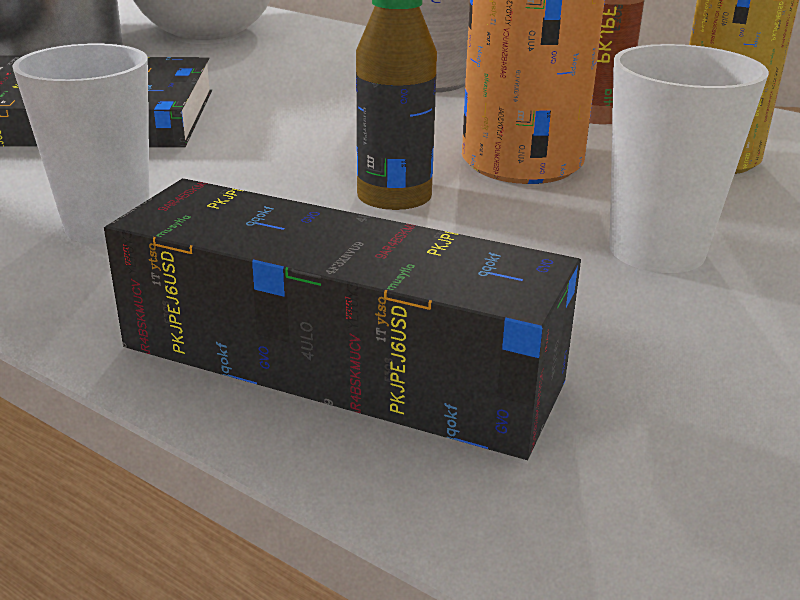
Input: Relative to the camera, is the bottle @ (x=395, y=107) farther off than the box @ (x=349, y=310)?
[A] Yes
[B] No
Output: A
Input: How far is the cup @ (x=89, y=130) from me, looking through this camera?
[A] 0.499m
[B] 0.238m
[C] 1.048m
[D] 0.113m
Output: A
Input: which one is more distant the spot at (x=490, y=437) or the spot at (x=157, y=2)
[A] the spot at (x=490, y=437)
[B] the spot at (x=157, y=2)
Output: B
